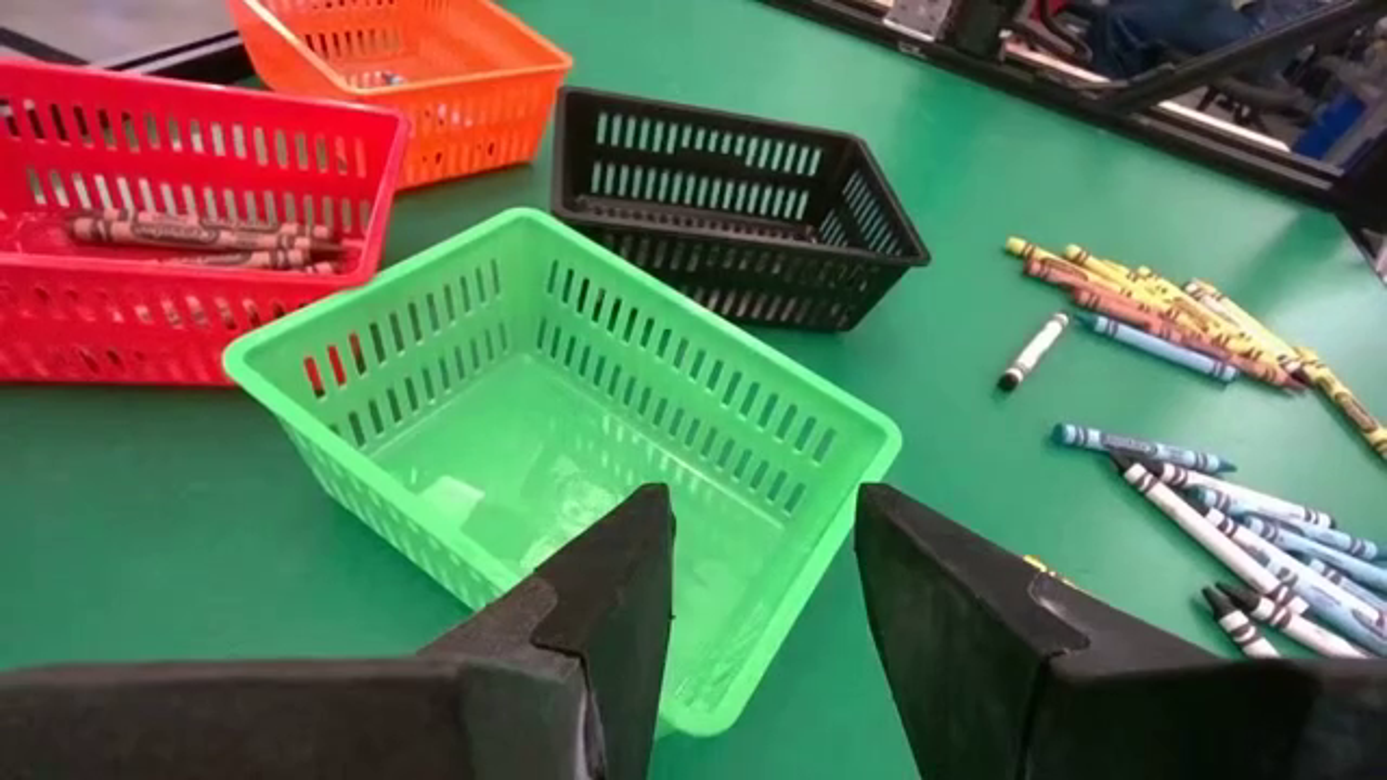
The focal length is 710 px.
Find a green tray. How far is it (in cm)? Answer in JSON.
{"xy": [566, 412], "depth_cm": 26.0}
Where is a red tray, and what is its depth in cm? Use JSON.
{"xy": [131, 152], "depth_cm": 26.0}
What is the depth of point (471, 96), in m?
0.31
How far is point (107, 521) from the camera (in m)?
0.20
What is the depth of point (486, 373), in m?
0.26
